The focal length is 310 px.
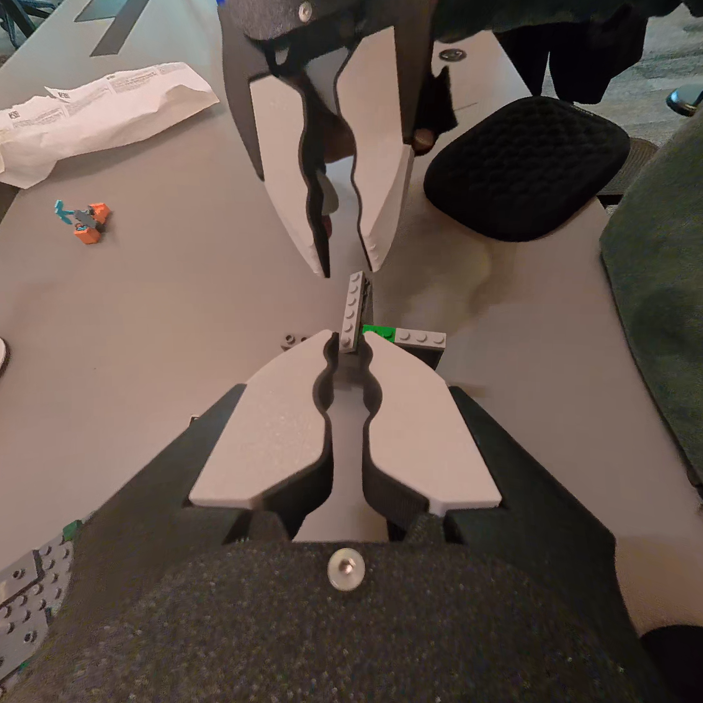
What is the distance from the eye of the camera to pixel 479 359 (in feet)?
0.69

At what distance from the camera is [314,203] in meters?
0.16

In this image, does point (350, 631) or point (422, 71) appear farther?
point (422, 71)

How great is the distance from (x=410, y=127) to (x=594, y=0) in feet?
0.66

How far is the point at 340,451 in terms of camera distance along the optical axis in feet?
0.62

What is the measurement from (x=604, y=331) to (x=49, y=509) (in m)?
0.38

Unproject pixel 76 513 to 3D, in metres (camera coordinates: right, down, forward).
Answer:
(-0.166, 0.098, 0.184)

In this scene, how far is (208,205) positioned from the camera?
1.002 ft

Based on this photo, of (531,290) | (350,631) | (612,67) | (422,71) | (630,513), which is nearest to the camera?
(350,631)

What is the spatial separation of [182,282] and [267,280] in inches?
2.91

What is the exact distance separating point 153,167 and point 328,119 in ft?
0.88

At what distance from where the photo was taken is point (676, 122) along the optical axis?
1.44 meters

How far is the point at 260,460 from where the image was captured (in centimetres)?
7.0

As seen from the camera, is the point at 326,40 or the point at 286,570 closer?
the point at 286,570

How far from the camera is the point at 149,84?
40.4 centimetres

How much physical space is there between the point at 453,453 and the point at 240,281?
0.23m

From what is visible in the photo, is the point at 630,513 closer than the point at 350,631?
No

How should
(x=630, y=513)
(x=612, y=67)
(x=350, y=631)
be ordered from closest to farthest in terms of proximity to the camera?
(x=350, y=631)
(x=630, y=513)
(x=612, y=67)

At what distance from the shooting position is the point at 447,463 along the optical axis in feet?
0.23

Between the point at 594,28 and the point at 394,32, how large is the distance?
0.96 meters

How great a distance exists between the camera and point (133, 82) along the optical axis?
41.2 centimetres

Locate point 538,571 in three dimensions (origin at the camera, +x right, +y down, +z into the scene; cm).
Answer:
(3.2, 3.8, 5.2)

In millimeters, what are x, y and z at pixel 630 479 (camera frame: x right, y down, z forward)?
(156, 72, 171)
